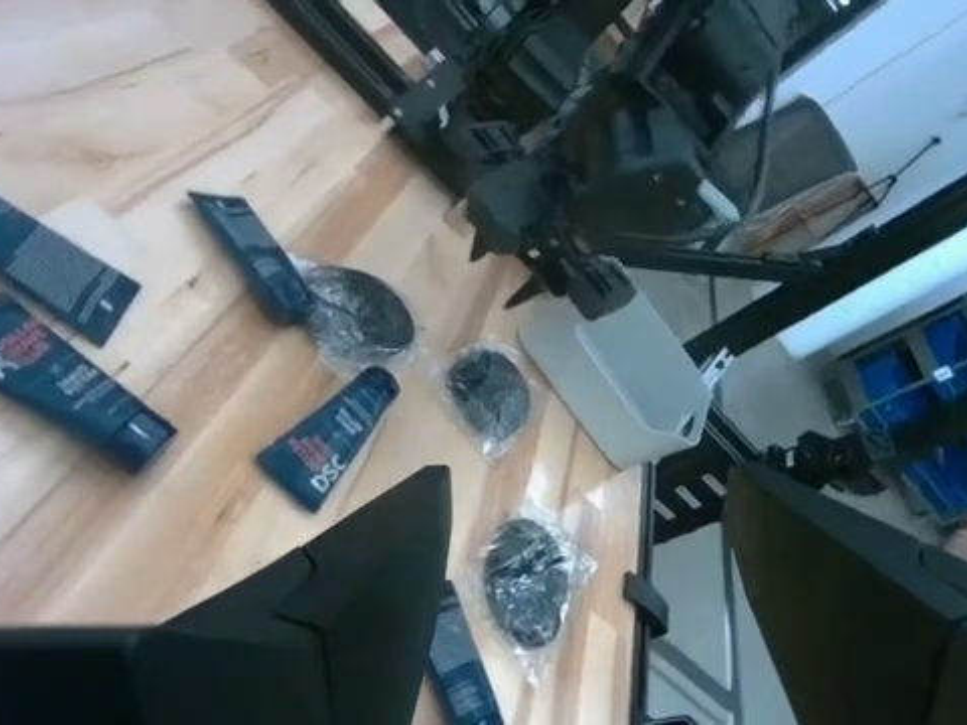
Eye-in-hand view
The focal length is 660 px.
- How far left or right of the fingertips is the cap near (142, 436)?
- left: 19.4 cm
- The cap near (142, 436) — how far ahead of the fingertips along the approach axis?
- 17.3 cm
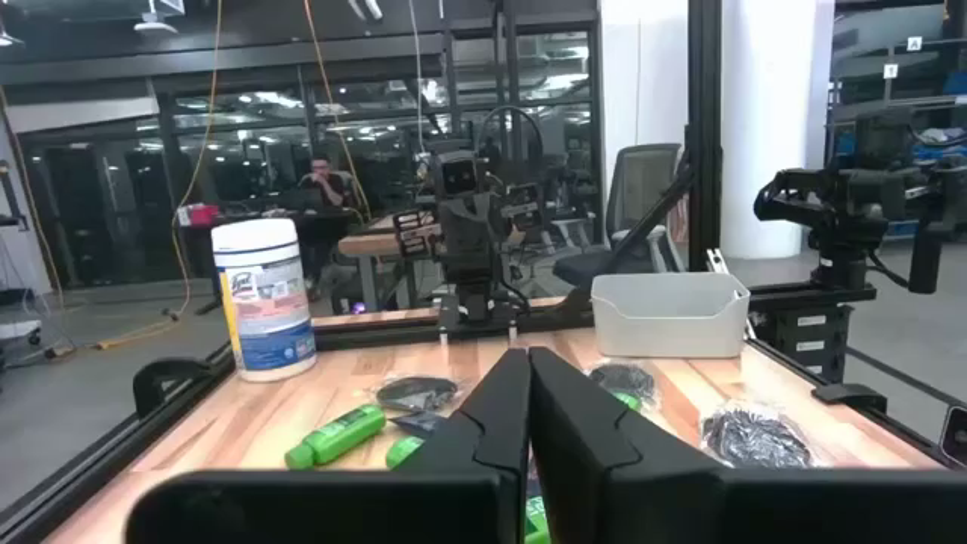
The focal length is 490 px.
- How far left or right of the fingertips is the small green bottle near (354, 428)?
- left: 14.2 cm
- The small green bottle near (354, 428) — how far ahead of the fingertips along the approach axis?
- 30.4 cm
